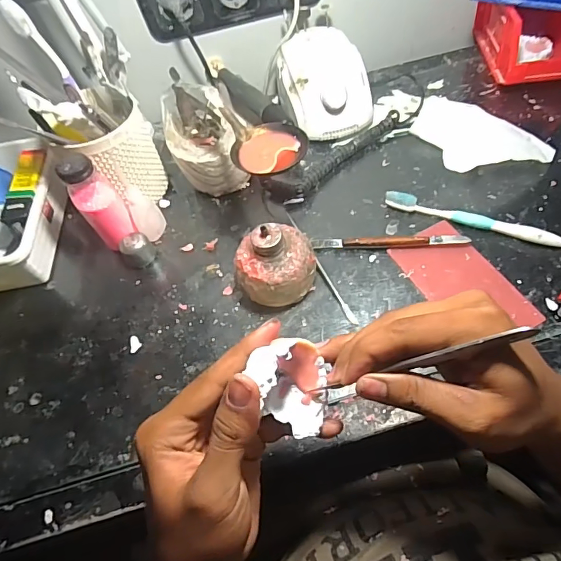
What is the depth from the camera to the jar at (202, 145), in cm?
49.7
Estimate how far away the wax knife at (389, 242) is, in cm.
46.0
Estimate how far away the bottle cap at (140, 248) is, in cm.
47.2
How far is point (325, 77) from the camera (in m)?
0.528
